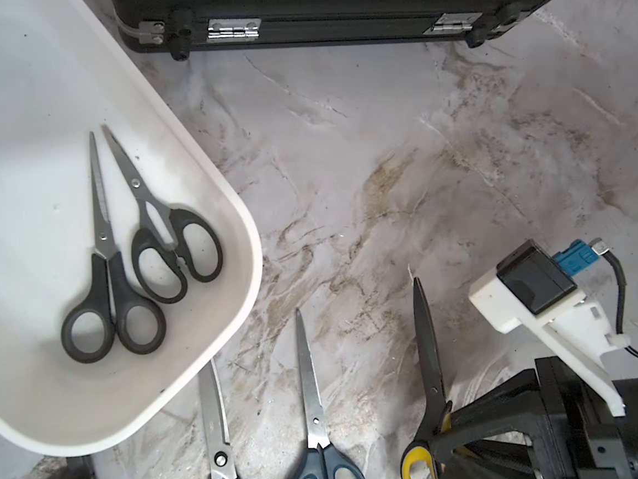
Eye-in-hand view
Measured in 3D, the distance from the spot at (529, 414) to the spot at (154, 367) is 222 mm.
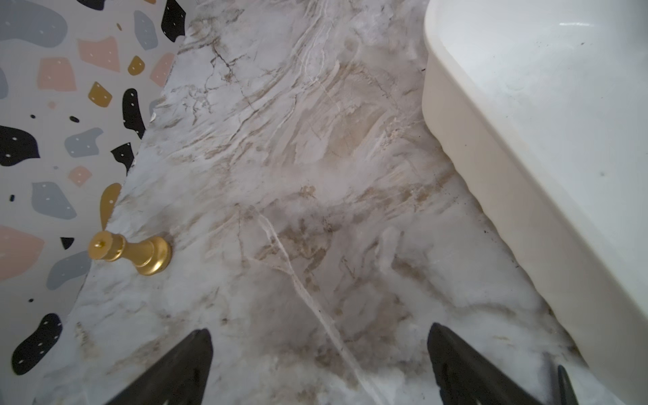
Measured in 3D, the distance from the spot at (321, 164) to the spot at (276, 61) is 124 mm.
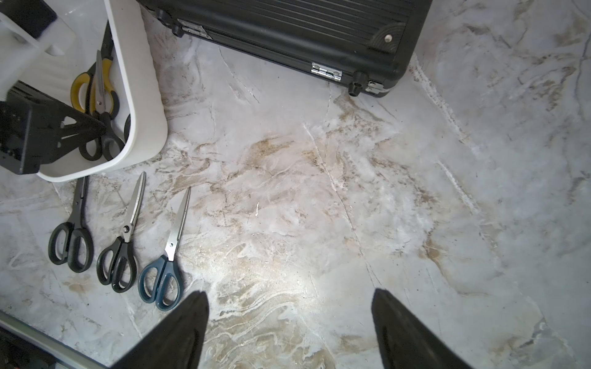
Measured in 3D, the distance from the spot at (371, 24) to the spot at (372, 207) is 173 mm.
